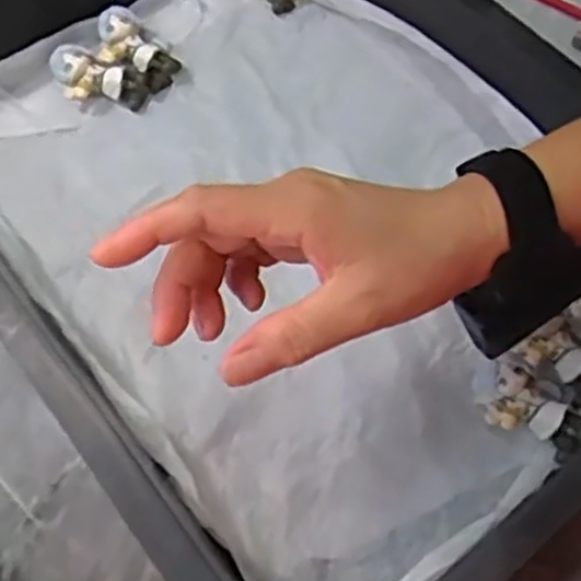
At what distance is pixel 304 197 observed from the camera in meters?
0.315

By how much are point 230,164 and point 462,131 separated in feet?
0.475

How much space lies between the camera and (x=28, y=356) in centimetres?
39.2

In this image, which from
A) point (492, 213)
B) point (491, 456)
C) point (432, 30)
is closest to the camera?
point (492, 213)

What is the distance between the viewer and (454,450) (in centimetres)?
42.8

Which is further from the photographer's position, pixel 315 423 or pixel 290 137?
pixel 290 137

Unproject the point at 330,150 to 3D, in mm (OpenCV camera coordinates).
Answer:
(25, -88, 521)

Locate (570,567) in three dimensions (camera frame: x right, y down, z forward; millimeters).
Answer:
(137, 135, 410)

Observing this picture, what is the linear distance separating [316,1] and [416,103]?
9.7cm

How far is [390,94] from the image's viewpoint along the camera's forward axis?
52.9cm

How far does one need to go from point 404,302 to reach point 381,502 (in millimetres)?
150

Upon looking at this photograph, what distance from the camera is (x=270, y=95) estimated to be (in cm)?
54.3

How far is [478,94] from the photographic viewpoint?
45.8 cm

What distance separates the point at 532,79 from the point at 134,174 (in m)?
0.247

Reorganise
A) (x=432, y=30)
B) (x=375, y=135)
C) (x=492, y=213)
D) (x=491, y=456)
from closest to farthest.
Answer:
(x=492, y=213) < (x=491, y=456) < (x=432, y=30) < (x=375, y=135)

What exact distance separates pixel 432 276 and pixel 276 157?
23.4cm

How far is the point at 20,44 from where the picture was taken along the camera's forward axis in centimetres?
55.5

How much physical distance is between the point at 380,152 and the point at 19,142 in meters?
0.230

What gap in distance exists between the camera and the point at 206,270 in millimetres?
336

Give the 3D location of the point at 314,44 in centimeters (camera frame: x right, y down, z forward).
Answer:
(1.6, -16.3, 54.9)

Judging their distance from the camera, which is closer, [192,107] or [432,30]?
[432,30]

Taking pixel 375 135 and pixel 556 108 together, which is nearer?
pixel 556 108

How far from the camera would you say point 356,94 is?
0.535 metres
